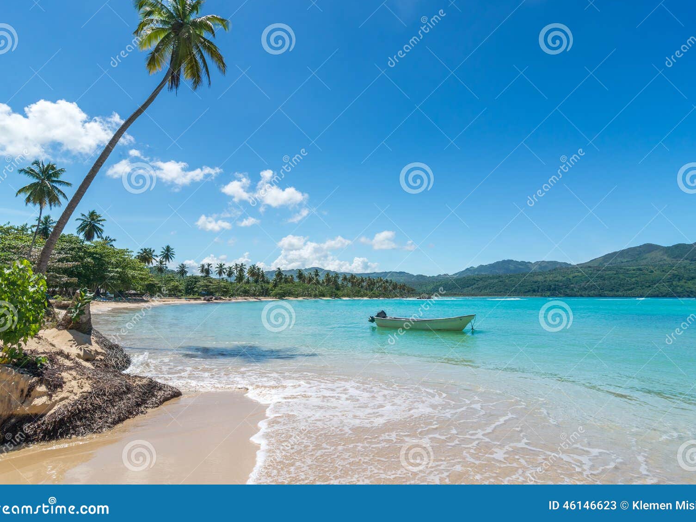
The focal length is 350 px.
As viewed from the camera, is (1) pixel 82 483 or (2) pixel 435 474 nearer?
(1) pixel 82 483

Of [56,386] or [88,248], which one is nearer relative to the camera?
[56,386]

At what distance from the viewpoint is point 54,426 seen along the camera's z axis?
584 centimetres

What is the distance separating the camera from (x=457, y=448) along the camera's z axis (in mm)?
6549

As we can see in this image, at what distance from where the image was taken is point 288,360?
16.0 meters

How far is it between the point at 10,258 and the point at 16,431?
32593mm

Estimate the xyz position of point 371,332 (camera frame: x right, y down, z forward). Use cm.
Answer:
(204, 632, 3052)

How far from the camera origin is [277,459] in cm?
575

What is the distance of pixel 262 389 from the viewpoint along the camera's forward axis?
10.5 metres

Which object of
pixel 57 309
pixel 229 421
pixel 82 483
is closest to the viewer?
pixel 82 483

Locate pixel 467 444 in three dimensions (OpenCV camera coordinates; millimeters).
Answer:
(2319, 3563, 6772)

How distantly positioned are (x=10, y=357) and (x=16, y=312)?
2.99 feet

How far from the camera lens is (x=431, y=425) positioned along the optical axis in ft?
25.6

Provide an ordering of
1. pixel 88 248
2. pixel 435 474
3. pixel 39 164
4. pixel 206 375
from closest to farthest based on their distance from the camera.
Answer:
pixel 435 474 → pixel 206 375 → pixel 39 164 → pixel 88 248

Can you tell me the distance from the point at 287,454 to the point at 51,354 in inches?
201

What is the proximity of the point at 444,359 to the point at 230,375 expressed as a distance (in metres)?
10.1

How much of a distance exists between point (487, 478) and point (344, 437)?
2.68 metres

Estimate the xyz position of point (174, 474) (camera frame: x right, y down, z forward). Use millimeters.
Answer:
(-2496, 3076, 5015)

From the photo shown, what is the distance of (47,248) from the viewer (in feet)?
33.2

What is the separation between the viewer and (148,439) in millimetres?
6195

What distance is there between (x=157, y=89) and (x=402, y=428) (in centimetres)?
1458

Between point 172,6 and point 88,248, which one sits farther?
point 88,248

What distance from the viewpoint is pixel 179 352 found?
55.4 ft
